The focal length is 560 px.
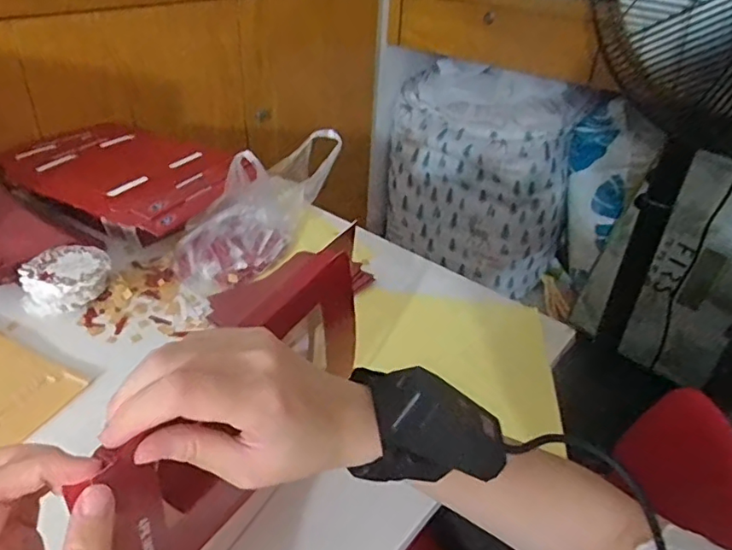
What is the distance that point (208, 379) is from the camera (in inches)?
8.98

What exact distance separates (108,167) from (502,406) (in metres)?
0.579

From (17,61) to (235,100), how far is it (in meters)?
0.382

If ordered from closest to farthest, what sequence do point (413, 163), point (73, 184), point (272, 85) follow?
1. point (73, 184)
2. point (272, 85)
3. point (413, 163)

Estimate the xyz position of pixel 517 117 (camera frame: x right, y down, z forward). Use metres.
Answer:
(0.379, -0.394, 1.397)

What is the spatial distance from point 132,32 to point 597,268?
3.975 feet

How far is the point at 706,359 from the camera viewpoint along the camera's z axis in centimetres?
119.8

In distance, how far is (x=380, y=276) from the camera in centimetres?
71.7

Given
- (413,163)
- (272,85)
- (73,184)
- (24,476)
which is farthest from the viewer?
(413,163)

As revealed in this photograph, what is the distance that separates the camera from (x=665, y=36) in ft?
2.432

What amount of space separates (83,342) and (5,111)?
0.427m

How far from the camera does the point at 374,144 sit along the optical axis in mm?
1554

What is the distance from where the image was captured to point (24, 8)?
0.757 meters

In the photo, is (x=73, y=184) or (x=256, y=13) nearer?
(x=73, y=184)

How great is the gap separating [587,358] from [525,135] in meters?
0.546

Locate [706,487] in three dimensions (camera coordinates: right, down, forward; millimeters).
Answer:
(402, 250, 659)

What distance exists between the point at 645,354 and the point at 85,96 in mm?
1221

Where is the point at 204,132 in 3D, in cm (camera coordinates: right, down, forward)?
(-30.2, -26.5, 104.3)

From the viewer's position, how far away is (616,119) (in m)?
1.271

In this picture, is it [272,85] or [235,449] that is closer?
[235,449]

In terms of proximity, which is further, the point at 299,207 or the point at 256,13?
the point at 256,13

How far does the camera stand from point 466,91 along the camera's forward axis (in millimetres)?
1484

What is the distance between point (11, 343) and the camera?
0.543 meters
